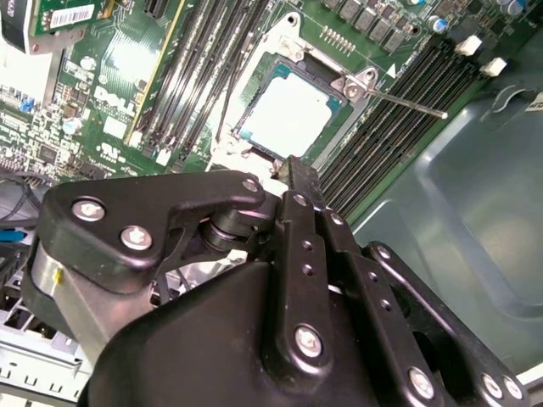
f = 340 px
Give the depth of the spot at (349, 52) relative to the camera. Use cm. The spot at (349, 52) sits about 19.3 cm away.
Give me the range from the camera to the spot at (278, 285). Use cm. 7.8 cm from the camera.
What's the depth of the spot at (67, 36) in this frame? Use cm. Its depth is about 15.6 cm.
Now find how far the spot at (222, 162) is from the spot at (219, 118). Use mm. Roughly 30 mm in a straight line.
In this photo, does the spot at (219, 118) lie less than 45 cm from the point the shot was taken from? yep
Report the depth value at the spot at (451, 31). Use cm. Close to 17.1 cm.
